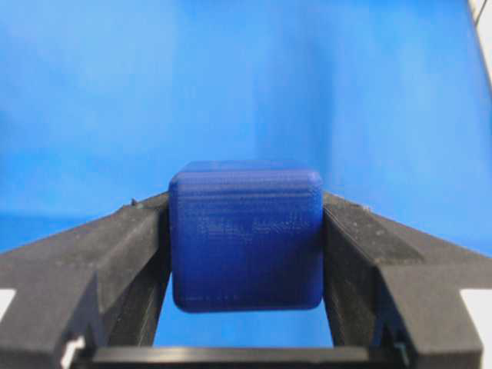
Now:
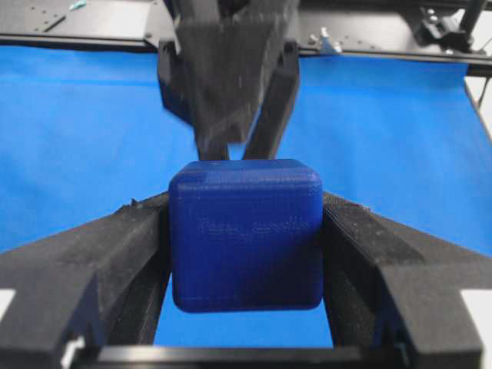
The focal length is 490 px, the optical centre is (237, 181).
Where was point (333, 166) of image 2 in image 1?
[313, 93]
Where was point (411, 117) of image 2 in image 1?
[403, 39]
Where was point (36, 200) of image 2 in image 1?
out of view
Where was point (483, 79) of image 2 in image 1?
out of view
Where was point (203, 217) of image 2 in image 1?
moved
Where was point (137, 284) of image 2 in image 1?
on the gripper
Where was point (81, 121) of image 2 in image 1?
[35, 28]
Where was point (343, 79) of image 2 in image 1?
out of view
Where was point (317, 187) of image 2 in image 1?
moved
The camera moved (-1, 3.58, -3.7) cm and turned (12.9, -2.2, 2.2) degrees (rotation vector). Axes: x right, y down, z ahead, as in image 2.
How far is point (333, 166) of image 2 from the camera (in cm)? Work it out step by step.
In image 1: (313, 93)
Lens distortion: small
Without the rotation = (313, 93) rotated by (-12.9, 2.2, -2.2) degrees = (330, 201)
Parallax in y = 201 - 166 = 35 px
Pixels from centre = 201 - 181 = 20 px
Depth = (focal length × move down - pixels from centre × move ahead) / parallax = (490 × 3.58 - 20 × (-3.7)) / 35 = (1754.2 - (-74)) / 35 = 1828.2 / 35 = 52.2 cm
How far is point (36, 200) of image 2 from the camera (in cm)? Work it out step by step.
In image 1: out of view, so can't triangulate
Depth ≈ 47.3 cm
